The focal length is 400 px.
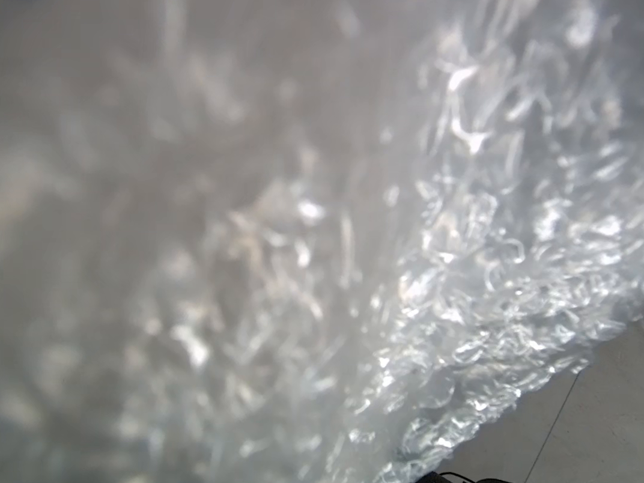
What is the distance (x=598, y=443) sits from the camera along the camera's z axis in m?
0.664

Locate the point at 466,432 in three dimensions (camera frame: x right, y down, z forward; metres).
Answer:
(0.040, 0.051, 0.117)

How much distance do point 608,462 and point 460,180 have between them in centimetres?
79.1

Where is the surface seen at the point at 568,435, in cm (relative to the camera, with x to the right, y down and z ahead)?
(38.8, 29.5, 68.3)

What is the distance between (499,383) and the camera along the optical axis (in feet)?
0.360

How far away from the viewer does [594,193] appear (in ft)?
0.278

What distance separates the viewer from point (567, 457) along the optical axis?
2.245ft

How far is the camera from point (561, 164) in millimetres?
78

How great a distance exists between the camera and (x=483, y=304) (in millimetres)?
87

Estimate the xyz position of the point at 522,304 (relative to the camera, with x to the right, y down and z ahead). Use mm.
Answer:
(41, 13, 91)

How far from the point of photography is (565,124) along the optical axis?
74mm

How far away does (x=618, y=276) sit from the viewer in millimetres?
99

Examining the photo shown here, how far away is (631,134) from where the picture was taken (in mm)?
81
